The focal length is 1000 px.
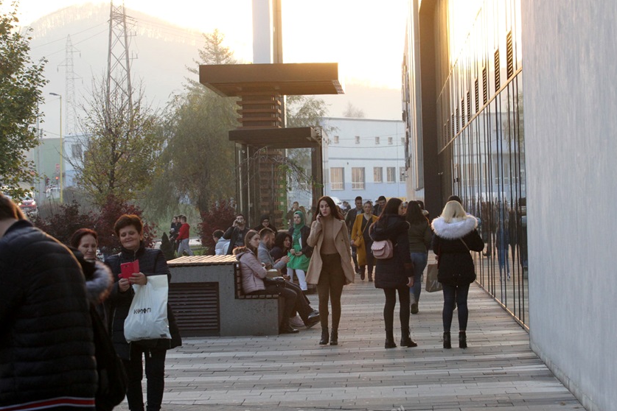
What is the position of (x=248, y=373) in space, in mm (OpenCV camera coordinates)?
(-649, 1831, 10814)

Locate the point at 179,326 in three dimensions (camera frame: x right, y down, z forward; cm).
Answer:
(-184, 173, 1423)

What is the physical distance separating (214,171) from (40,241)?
50.4 meters

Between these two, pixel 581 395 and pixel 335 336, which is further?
pixel 335 336

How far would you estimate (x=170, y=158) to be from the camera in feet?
178

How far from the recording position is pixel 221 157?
179 feet

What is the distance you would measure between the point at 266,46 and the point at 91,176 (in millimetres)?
10636

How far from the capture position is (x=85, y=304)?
13.4 ft

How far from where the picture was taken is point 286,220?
27.3 m

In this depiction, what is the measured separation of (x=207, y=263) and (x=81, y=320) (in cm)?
1007

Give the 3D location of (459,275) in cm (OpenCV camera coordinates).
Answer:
(181, 84, 1189)

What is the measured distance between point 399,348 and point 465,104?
12.6 meters

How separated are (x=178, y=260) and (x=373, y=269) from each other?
12981 mm

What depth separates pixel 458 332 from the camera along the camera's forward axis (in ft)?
44.4

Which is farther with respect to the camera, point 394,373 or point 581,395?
point 394,373

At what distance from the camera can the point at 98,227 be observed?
1044 inches

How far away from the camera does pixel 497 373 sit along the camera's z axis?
1020 centimetres

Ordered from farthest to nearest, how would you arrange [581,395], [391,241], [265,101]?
[265,101], [391,241], [581,395]

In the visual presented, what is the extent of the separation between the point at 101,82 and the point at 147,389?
4122 cm

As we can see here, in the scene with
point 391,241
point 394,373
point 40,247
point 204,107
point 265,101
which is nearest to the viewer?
point 40,247

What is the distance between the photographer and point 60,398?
155 inches

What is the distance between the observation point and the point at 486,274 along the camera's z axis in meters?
19.5

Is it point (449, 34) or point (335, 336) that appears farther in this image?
point (449, 34)
